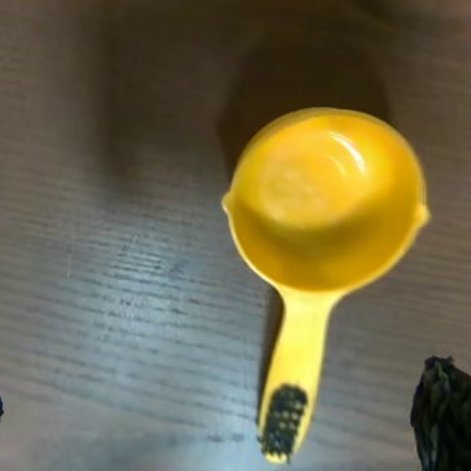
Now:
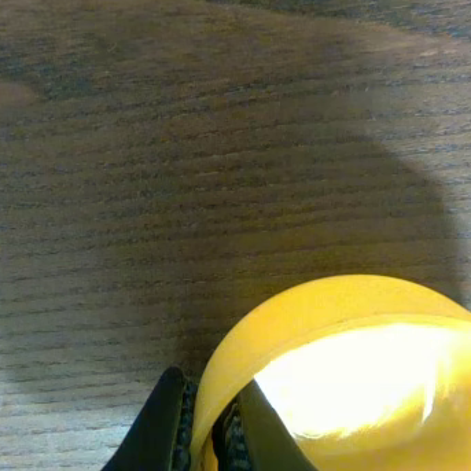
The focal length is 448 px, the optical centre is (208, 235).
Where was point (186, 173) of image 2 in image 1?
[238, 49]
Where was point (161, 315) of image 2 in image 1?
[200, 124]
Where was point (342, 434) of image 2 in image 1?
[277, 222]
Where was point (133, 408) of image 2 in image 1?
[166, 178]
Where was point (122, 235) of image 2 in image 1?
[195, 72]
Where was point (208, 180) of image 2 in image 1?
[247, 56]
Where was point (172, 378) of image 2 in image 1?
on the gripper
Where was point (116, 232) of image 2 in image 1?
[191, 70]
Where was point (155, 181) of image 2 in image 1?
[221, 48]
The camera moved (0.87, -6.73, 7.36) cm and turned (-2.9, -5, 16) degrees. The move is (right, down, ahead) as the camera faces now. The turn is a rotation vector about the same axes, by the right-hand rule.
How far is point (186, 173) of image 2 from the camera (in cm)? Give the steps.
Match in image 1: (238, 49)
Lens distortion: small
Corrected for the turn = (238, 49) rotated by (2.9, 5, -16) degrees = (221, 15)
Parallax in y = 15 - 173 = -158 px
Pixels from centre = 15 - 235 = -220 px
Depth = (focal length × move down - pixels from centre × move ahead) / parallax = (448 × (-6.73) - (-220) × 7.36) / (-158) = (-3015.04 - (-1619.2)) / (-158) = -1395.84 / (-158) = 8.8 cm
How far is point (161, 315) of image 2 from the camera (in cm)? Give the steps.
Match in image 1: (200, 124)
Lens distortion: small
Corrected for the turn = (200, 124) rotated by (2.9, 5, -16) degrees = (205, 101)
Parallax in y = 101 - 315 = -214 px
Pixels from centre = 101 - 235 = -134 px
Depth = (focal length × move down - pixels from centre × move ahead) / parallax = (448 × (-6.73) - (-134) × 7.36) / (-214) = (-3015.04 - (-986.24)) / (-214) = -2028.8 / (-214) = 9.5 cm
